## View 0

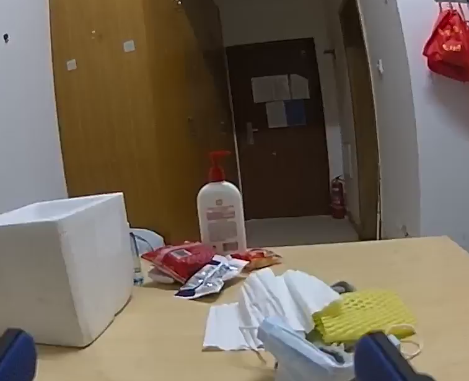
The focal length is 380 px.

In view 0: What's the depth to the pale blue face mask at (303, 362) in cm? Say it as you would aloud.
twenty-eight centimetres

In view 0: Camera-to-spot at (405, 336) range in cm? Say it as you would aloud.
thirty-six centimetres

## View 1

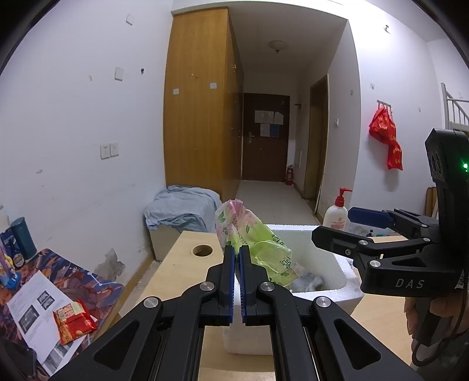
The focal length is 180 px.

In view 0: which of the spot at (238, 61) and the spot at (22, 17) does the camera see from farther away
the spot at (238, 61)

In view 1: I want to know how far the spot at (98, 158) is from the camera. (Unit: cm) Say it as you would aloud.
eighty centimetres

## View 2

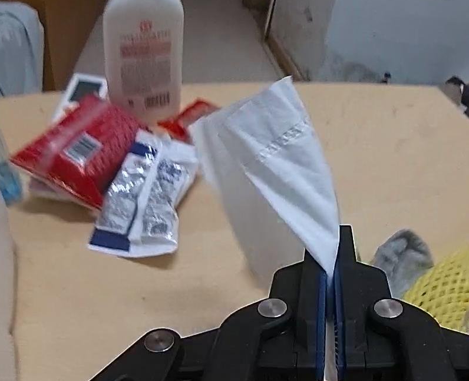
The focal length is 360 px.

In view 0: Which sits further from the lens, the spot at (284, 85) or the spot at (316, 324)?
the spot at (284, 85)

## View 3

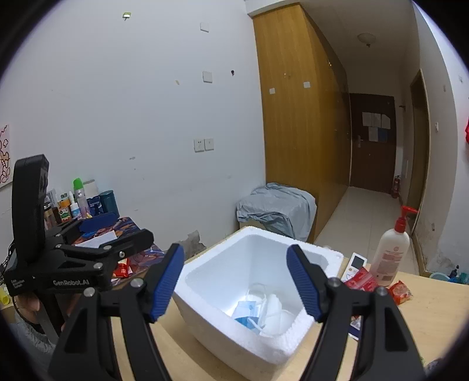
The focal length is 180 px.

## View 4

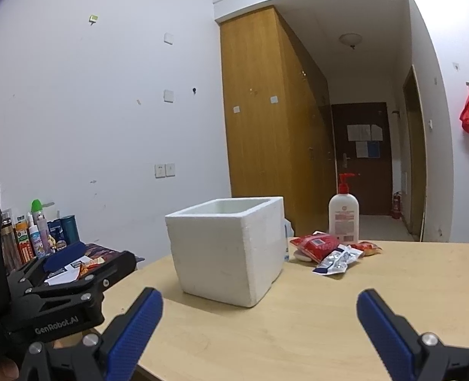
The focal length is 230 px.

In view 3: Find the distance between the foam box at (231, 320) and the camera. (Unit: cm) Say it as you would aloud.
fourteen centimetres

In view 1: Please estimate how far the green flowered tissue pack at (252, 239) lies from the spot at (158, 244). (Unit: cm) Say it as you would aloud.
one hundred forty-six centimetres

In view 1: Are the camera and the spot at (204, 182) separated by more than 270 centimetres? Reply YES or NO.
NO

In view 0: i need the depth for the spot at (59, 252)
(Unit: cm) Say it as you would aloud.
thirty-eight centimetres

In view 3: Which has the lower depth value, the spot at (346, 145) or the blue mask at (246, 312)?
the blue mask at (246, 312)

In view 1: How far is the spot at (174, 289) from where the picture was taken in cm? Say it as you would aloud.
thirty-six centimetres

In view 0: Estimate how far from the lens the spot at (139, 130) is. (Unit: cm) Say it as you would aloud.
one hundred ninety-two centimetres

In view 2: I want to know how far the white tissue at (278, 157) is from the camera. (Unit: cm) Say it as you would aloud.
eleven centimetres

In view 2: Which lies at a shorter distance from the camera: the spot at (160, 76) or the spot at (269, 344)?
the spot at (269, 344)

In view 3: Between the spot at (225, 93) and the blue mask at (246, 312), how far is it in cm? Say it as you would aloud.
one hundred forty-four centimetres

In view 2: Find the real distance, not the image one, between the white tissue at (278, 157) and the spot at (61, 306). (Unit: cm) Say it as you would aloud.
twenty-two centimetres

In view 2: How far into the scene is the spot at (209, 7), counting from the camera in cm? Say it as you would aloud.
two hundred seventy-six centimetres

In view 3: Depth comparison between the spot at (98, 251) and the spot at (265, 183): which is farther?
the spot at (265, 183)

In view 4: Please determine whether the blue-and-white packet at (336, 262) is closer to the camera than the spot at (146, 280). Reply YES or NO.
YES

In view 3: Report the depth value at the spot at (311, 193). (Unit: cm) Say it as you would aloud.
one hundred fifty-eight centimetres

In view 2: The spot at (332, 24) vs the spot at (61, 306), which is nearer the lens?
the spot at (61, 306)

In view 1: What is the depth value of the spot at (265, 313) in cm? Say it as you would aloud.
seven centimetres

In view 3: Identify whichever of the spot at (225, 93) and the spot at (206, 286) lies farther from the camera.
the spot at (225, 93)

